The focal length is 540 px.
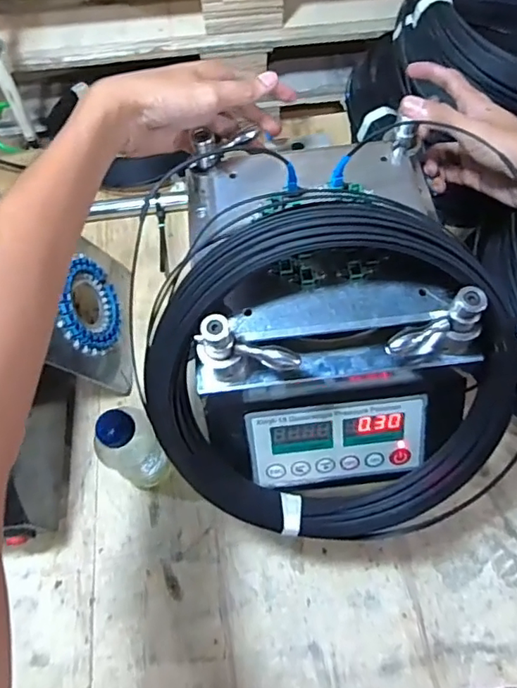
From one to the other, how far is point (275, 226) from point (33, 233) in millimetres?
176

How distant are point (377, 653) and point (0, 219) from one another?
0.52 meters

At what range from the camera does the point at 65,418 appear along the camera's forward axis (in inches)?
25.03

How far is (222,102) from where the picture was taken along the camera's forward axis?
1.283 feet

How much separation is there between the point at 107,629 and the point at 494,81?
694 millimetres

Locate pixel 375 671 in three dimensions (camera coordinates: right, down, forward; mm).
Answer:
(110, 306, 552)

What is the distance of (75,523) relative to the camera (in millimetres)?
613

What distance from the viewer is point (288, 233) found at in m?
0.40

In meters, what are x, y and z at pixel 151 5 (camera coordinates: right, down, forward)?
(-0.167, -0.531, 0.783)

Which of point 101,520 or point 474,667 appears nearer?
point 474,667

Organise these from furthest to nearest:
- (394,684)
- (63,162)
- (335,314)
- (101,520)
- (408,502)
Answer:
1. (101,520)
2. (394,684)
3. (408,502)
4. (335,314)
5. (63,162)

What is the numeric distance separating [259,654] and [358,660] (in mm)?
94

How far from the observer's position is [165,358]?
399 mm

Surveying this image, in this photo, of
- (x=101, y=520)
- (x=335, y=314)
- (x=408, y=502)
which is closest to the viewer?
(x=335, y=314)

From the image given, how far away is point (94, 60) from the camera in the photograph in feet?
2.60

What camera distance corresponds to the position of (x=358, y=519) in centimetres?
47.5

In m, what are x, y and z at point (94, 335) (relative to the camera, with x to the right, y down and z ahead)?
(-0.184, -0.012, 0.611)

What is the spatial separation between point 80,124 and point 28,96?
2.240ft

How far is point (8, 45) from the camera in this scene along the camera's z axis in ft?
2.52

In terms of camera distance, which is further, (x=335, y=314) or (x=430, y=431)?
(x=430, y=431)

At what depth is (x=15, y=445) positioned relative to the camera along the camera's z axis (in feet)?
0.92

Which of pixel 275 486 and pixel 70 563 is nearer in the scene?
pixel 275 486

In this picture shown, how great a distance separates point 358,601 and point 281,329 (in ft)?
1.09
